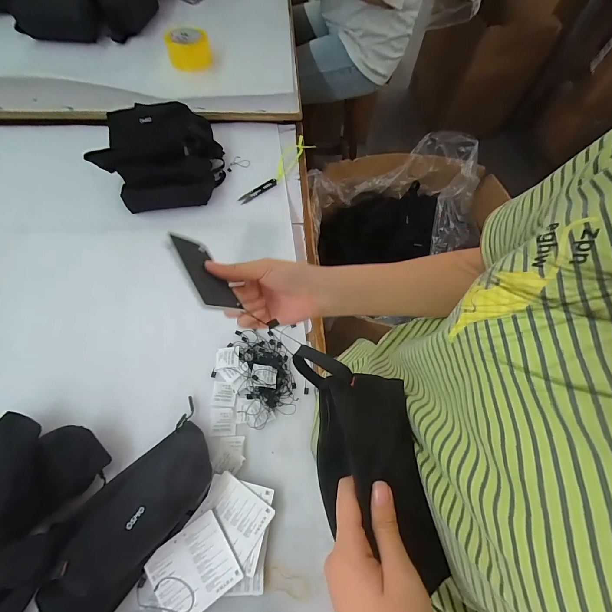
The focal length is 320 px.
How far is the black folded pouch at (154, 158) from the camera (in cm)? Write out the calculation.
Edges: (83, 158), (223, 158)
Actual span ≈ 30.4 cm
Apparent span = 223 - 83 = 140 px
Depth = focal length · actual span / apparent span = 320 · 30.4 / 140 = 69.5 cm
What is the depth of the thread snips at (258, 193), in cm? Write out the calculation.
Edges: (239, 203), (277, 180)
Actual span ≈ 10.1 cm
Apparent span = √((277 - 239)² + (203 - 180)²) = 44 px
Depth = focal length · actual span / apparent span = 320 · 10.1 / 44 = 73.5 cm
